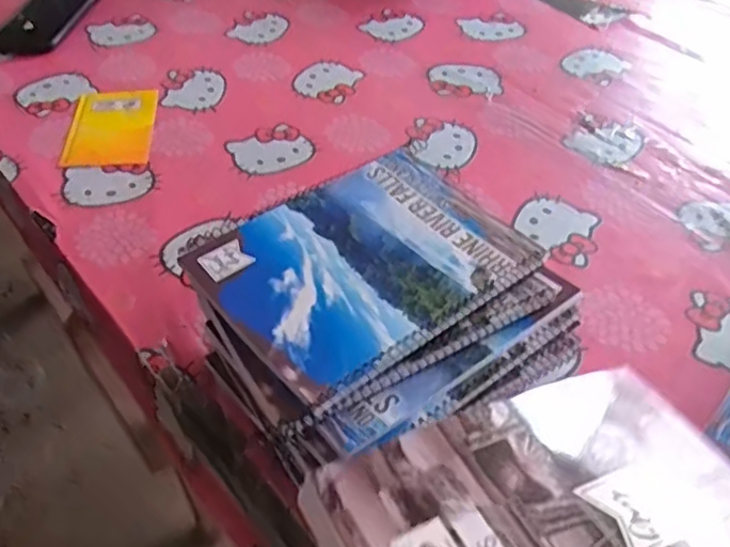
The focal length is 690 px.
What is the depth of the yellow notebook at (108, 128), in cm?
68.7
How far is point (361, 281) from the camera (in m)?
0.45
